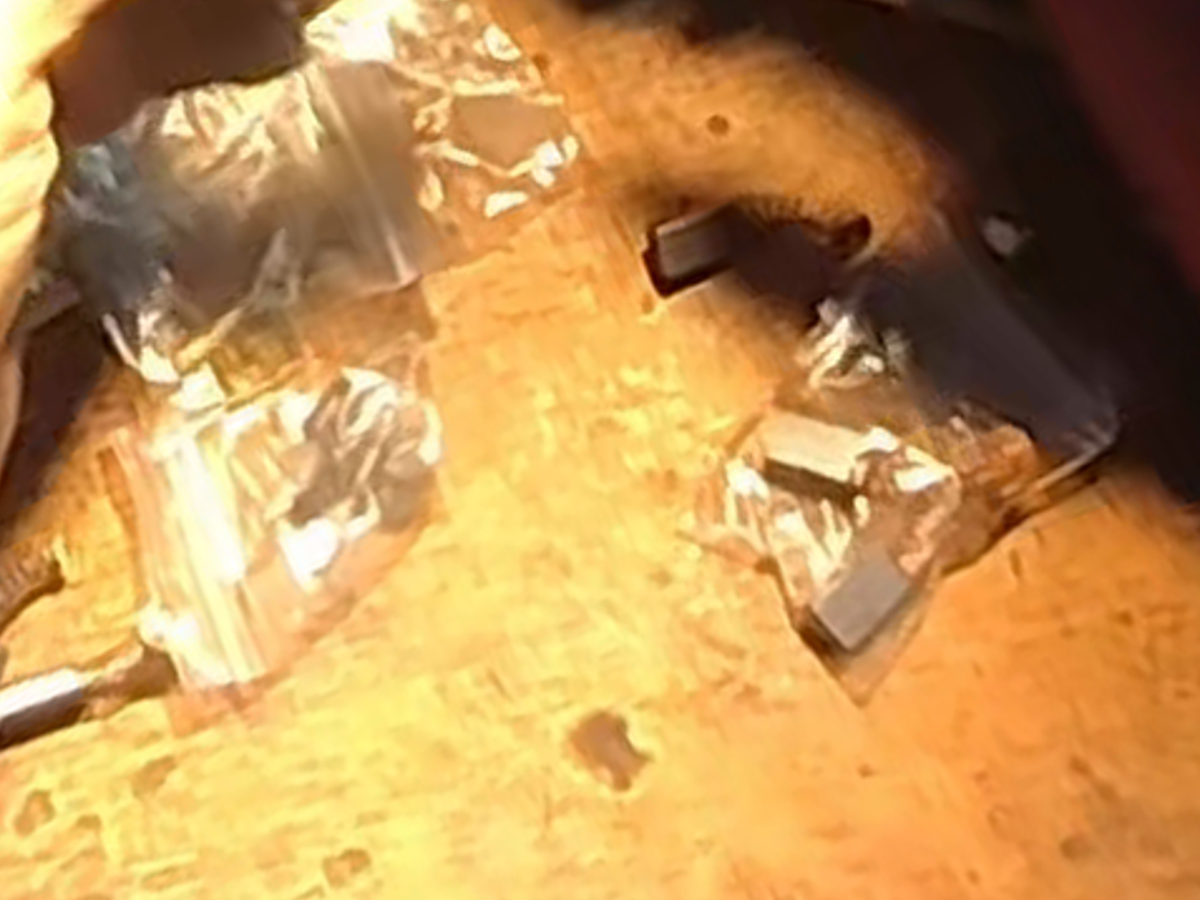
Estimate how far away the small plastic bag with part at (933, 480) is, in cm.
34.2
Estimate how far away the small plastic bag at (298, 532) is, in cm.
33.3
